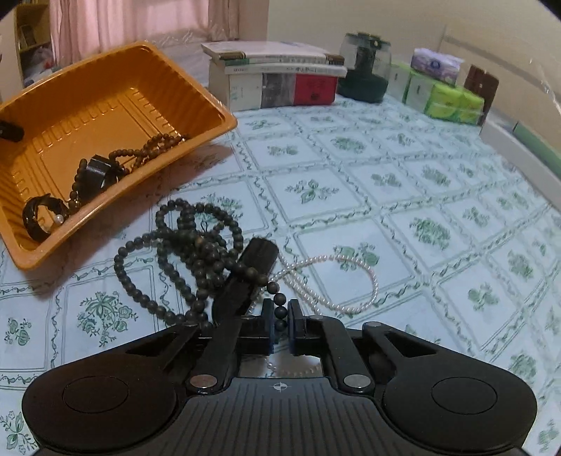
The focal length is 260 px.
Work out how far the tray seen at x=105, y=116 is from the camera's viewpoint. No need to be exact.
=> Roughly 25 cm from the viewpoint.
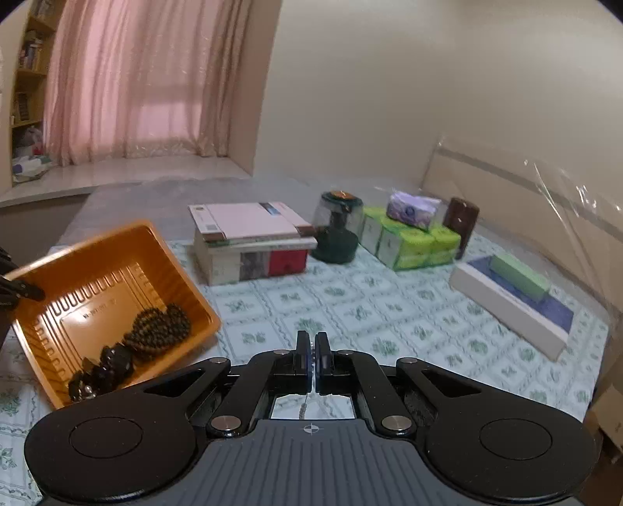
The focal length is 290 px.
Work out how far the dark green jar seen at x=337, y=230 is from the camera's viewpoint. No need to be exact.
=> Roughly 70 cm from the viewpoint.
